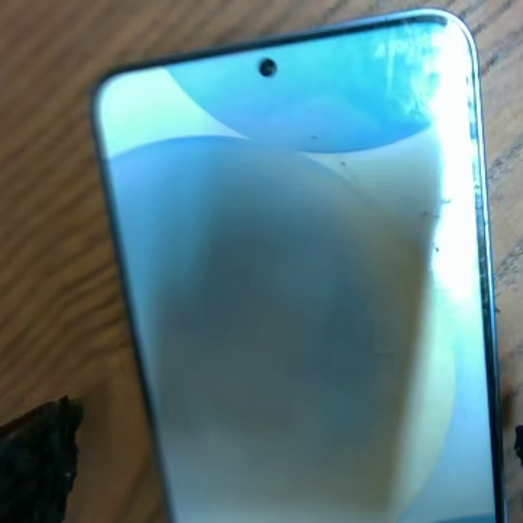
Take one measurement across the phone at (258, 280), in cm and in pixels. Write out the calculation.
Actual span ≈ 7.5 cm
Edge pixels: (126, 291), (491, 263)
Span in the image = sqrt((491 - 126)^2 + (291 - 263)^2) = 366 px
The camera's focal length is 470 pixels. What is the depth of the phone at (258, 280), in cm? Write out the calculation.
Distance from the camera = focal length * actual span / span in the image = 470 * 7.5 / 366 = 9.6 cm
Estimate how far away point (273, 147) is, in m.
0.091
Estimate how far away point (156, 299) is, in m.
0.099
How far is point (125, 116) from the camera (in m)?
0.093
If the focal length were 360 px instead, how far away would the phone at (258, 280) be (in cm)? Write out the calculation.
Distance from the camera = focal length * actual span / span in the image = 360 * 7.5 / 366 = 7.4 cm
